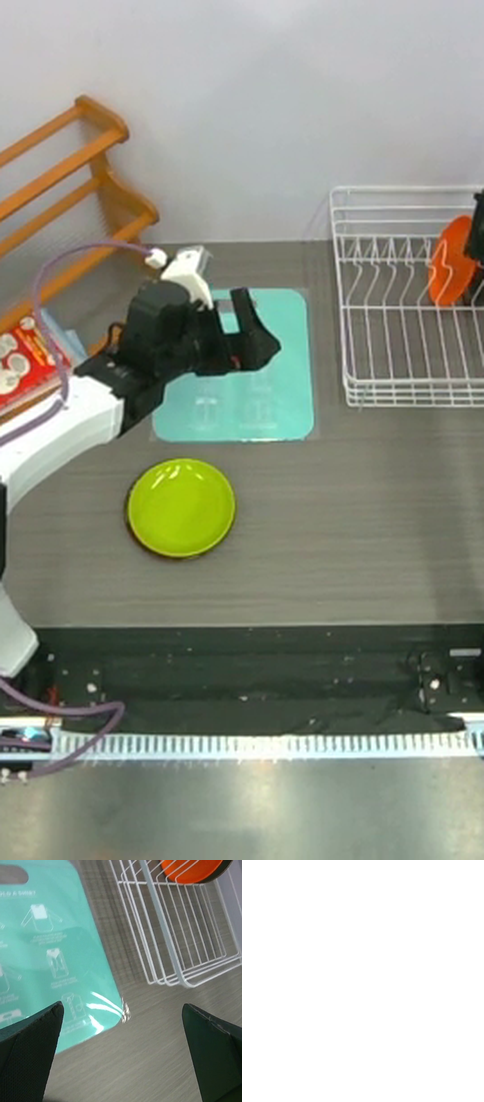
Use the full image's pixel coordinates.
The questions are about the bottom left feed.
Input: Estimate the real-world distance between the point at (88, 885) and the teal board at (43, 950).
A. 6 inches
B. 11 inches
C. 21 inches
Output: A
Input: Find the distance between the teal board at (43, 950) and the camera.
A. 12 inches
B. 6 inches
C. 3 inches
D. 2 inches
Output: A
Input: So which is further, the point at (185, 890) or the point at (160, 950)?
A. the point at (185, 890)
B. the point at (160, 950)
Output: A
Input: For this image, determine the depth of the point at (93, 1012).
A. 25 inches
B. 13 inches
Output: B
